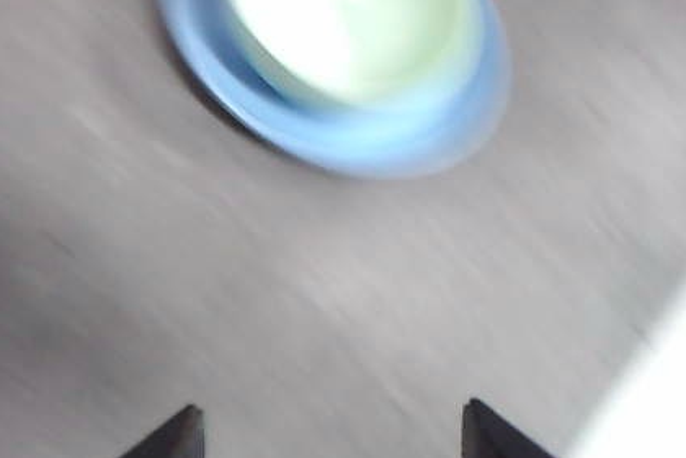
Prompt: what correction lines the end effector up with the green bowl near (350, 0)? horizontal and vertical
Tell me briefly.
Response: The move is 0.8 centimeters right and 5.3 centimeters up.

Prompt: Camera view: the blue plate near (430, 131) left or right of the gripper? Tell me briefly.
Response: Right, as far as I can tell.

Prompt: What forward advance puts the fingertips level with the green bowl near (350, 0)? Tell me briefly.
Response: Still 37.6 centimeters.

